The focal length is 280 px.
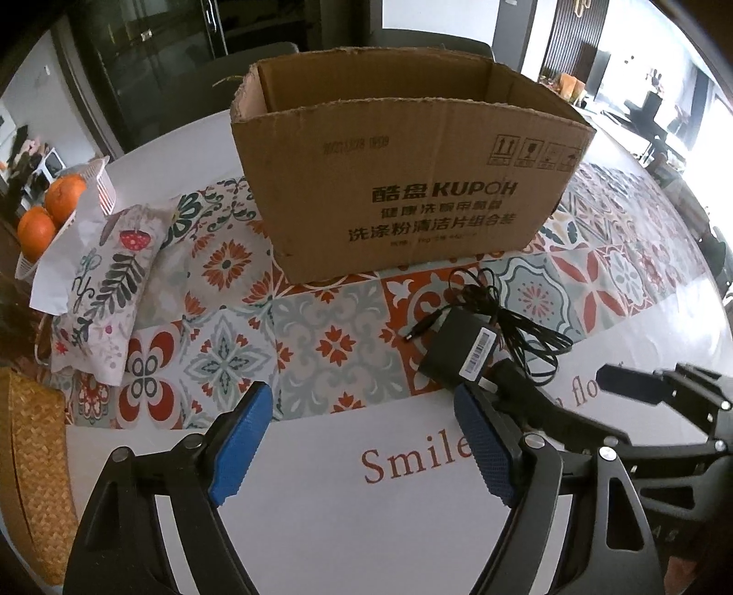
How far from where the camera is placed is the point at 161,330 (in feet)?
0.717

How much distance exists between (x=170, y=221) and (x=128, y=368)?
17.1 cm

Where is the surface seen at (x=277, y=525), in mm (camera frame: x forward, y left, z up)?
(153, 62, -155)

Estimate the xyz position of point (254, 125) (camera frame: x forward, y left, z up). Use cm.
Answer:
(9.9, 4.8, 8.3)

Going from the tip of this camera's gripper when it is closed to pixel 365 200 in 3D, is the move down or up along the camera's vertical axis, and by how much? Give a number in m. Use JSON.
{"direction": "up", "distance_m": 0.100}

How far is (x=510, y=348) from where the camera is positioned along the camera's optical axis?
18.7 cm

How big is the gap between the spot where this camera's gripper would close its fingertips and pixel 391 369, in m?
0.077

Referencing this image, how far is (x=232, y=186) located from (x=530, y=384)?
14.73 inches

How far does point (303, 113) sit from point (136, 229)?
0.782 feet

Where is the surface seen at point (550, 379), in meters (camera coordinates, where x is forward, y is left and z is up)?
(0.195, -0.158, -0.058)

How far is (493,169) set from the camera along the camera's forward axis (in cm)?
14.7

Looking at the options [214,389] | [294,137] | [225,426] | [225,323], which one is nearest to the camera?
[225,426]

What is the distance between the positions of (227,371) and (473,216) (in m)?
0.224

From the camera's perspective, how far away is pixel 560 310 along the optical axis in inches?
8.76

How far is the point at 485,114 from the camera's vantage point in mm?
110

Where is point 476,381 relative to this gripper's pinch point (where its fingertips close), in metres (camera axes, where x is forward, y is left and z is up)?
(0.040, -0.074, -0.011)

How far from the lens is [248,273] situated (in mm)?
241

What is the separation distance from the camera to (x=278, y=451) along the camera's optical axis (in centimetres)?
17.8

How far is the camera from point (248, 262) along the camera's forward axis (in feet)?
0.809

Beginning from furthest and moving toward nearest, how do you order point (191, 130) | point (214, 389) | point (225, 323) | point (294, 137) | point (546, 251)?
point (191, 130) > point (546, 251) > point (225, 323) > point (214, 389) > point (294, 137)

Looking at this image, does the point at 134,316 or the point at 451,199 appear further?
the point at 134,316

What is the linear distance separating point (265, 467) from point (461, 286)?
0.215 m

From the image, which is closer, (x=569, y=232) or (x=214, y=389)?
(x=214, y=389)

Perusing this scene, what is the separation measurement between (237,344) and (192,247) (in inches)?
5.29

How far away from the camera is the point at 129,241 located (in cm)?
20.7

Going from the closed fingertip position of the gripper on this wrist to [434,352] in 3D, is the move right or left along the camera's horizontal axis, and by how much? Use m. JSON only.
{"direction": "right", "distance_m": 0.048}
